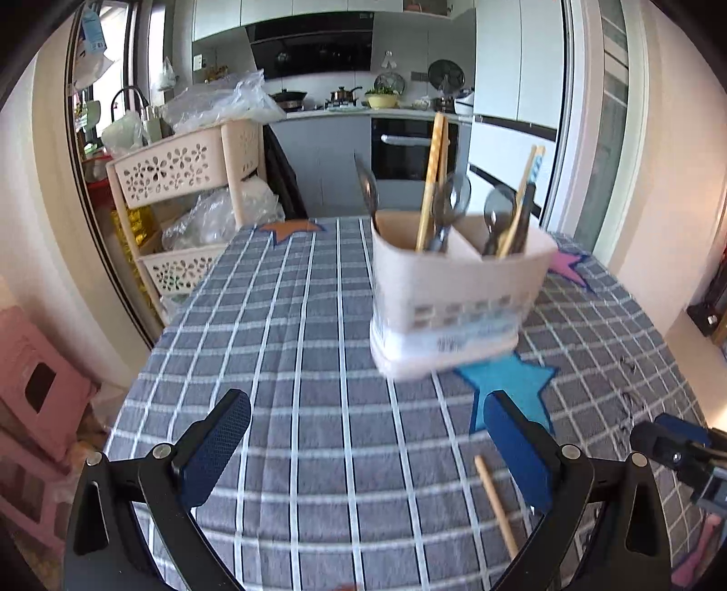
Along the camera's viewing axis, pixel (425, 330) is 0.221m out.
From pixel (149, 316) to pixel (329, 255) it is 0.787m.
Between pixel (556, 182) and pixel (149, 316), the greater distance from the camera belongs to pixel (149, 316).
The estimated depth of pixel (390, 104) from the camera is 1.560m.
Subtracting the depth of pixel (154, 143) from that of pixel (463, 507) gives -0.243m.
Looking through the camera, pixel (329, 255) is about 0.430m away.
